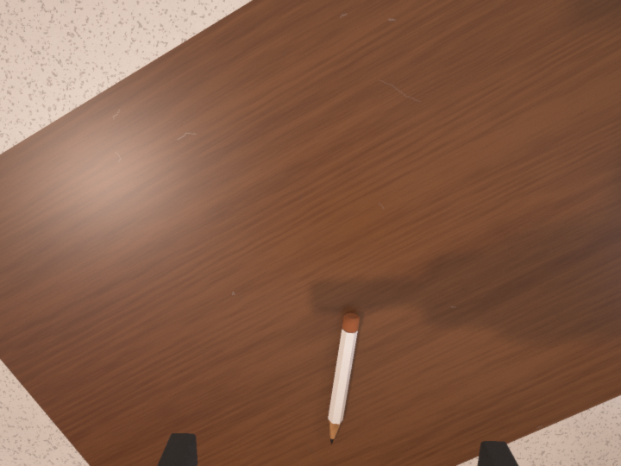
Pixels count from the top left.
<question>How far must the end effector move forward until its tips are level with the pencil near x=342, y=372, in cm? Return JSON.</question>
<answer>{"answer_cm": 9.8}</answer>
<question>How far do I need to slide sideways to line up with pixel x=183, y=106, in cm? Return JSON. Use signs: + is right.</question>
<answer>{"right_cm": -7.7}</answer>
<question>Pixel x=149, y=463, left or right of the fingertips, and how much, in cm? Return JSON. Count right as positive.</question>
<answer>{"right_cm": -11.7}</answer>
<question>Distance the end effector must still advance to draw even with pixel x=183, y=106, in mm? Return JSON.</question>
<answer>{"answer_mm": 106}</answer>
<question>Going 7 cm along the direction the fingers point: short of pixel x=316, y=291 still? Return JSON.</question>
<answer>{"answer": true}</answer>
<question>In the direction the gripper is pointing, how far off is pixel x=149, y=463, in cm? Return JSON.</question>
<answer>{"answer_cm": 10.3}</answer>
